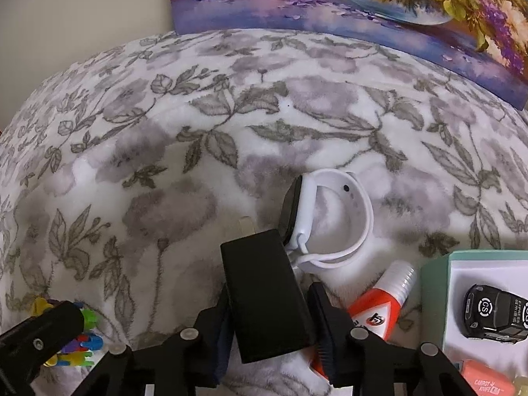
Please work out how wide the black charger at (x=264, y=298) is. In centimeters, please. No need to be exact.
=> around 3 centimeters
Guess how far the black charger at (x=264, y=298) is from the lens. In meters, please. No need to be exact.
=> around 0.09 meters
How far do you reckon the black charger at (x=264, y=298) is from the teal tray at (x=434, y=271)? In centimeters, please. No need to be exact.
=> around 9 centimeters
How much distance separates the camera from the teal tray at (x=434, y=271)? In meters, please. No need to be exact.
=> around 0.11 meters
